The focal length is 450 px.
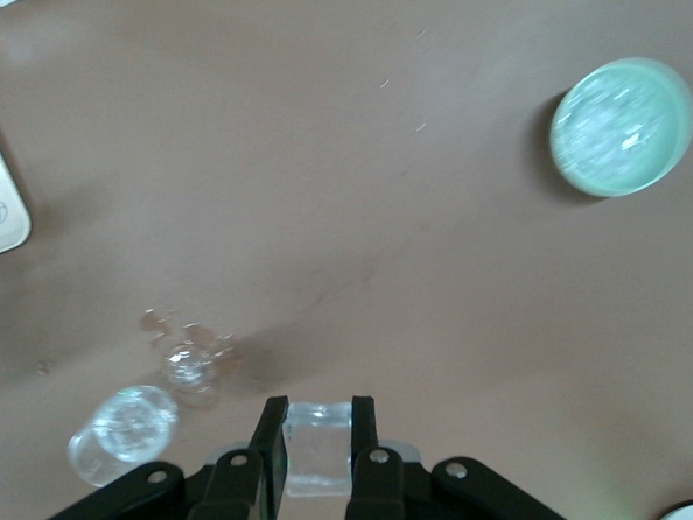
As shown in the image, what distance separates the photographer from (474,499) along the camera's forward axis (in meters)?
0.098

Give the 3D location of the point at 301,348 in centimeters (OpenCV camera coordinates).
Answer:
(-5.9, 11.6, 59.5)

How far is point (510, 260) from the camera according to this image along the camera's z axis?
551 mm

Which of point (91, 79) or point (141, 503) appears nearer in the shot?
point (141, 503)

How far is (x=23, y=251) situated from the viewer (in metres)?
0.600

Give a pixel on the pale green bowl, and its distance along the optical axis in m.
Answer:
(564, 150), 0.496 m

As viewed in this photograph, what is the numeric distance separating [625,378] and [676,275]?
0.463ft

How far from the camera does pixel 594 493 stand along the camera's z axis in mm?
599

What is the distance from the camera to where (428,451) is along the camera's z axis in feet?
1.993

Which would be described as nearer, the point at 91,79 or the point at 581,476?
the point at 91,79

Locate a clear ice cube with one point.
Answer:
(317, 448)

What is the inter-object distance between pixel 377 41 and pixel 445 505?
20.32 inches

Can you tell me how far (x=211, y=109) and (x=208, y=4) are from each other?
119 millimetres

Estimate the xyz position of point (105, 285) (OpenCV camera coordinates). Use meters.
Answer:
(-0.321, 0.033, 0.600)

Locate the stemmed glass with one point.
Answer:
(124,424)

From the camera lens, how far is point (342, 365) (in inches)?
23.39

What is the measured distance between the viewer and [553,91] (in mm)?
511

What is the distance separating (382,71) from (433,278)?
0.254 metres

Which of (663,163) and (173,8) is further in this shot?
(173,8)

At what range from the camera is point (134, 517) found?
0.321 ft
